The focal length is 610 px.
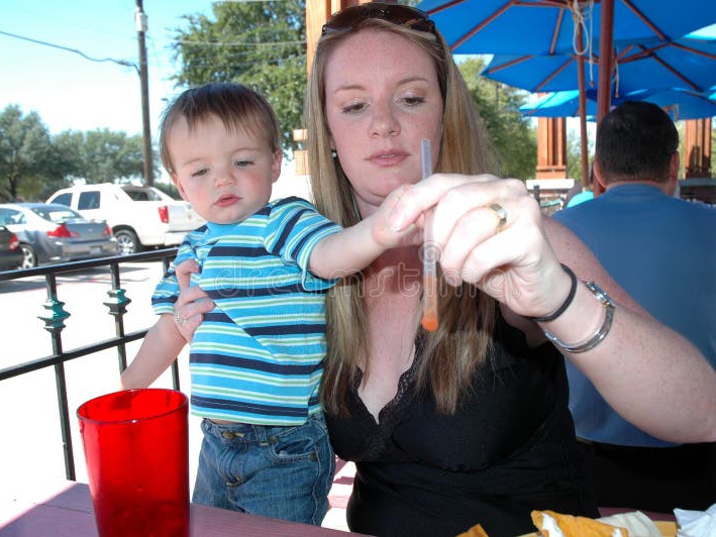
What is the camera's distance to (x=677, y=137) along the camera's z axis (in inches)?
109

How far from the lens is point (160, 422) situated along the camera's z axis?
70 cm

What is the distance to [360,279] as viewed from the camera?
5.30 ft

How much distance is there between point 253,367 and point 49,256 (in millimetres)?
13259

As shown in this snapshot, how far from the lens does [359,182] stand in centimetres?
159

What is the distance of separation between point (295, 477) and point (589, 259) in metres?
0.81

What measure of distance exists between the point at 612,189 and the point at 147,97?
21027 mm

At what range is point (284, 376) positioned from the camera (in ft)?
4.60

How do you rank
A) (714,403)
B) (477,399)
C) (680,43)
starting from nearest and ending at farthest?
(714,403), (477,399), (680,43)

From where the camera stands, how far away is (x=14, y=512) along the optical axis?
1053 millimetres

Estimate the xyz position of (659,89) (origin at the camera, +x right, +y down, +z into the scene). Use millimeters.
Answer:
(4164, -2471, 8381)

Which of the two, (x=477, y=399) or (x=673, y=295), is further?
(x=673, y=295)

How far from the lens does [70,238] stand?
13003 mm

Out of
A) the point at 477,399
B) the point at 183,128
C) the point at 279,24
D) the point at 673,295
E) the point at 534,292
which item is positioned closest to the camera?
the point at 534,292

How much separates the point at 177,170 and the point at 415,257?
683 millimetres

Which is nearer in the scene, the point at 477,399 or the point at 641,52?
the point at 477,399

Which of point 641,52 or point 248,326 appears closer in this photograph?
point 248,326

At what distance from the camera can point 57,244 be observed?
13.0 meters

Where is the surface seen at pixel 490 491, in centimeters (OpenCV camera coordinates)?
(29, 49, 135)

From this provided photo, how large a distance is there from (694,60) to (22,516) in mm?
8521

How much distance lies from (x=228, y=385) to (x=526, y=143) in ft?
114

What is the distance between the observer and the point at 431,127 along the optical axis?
1.55m

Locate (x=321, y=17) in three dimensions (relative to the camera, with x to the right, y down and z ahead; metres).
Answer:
(-0.17, -1.15, 2.80)
